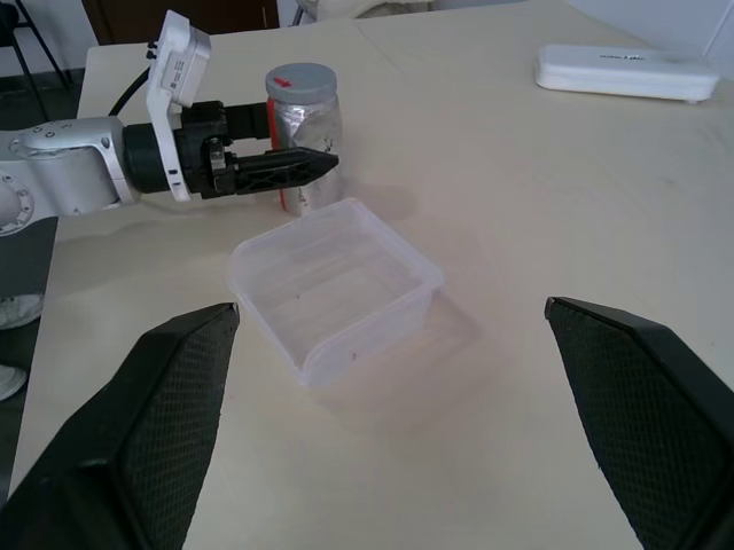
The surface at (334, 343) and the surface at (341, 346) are 0.011 metres apart.
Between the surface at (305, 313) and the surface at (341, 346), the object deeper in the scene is the surface at (305, 313).
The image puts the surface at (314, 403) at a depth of 0.268 metres.
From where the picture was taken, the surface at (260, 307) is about 0.321 metres away.
